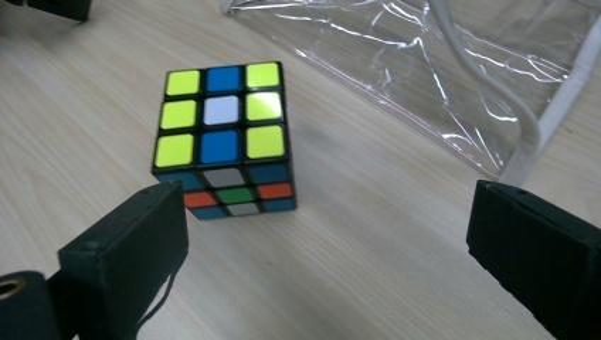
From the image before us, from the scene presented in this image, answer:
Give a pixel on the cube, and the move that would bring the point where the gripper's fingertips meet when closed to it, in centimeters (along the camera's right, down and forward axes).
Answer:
(223, 133), offset (-4.1, -2.1, 1.6)

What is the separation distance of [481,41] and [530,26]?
0.045 metres

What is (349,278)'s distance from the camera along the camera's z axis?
15.2cm

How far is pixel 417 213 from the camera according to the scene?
0.167 meters

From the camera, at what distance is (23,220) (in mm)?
173

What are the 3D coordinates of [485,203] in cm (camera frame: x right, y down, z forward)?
(5.0, 0.9, 8.2)

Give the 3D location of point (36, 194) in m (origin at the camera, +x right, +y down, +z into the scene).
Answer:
(-0.156, 0.015, 0.181)

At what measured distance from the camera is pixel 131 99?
214 mm

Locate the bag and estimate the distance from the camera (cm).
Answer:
(438,78), 21.1 cm

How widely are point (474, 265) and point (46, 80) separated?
1.007ft

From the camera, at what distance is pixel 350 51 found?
0.227 metres

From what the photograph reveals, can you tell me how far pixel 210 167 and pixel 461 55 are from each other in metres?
0.199

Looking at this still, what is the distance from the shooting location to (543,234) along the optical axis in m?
0.065

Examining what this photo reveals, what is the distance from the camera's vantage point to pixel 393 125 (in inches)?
7.68

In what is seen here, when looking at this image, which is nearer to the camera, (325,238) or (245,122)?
(245,122)

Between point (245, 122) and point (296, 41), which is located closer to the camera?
point (245, 122)

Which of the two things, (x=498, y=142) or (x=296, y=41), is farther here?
(x=296, y=41)

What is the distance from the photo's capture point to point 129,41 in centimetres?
24.4

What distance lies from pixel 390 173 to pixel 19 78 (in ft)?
0.906
